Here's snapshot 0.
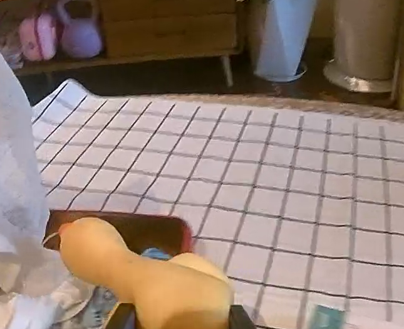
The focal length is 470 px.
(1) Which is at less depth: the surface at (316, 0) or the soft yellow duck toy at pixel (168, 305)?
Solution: The soft yellow duck toy at pixel (168, 305) is closest.
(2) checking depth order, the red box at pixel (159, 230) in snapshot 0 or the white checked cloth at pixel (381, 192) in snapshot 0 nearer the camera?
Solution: The nearer one is the red box.
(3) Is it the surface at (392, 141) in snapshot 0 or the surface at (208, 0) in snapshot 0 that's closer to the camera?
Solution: The surface at (392, 141) in snapshot 0, I think.
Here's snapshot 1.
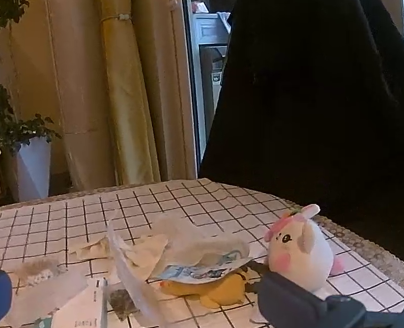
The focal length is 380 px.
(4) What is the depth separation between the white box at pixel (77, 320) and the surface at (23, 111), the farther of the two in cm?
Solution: Roughly 151.5 cm.
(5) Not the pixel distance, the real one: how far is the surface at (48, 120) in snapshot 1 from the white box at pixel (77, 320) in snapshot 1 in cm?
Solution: That's roughly 171.1 cm.
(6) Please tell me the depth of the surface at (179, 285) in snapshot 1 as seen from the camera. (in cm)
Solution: The depth is 45.6 cm.
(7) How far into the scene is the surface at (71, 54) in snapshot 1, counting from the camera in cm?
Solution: It's 176.5 cm away.
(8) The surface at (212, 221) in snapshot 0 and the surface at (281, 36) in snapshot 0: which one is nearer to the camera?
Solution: The surface at (212, 221) in snapshot 0 is in front.
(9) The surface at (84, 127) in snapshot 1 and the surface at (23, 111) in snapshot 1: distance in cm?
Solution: The distance is about 38.0 cm.
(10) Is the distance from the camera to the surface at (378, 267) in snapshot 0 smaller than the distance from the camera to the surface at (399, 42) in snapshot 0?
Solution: Yes
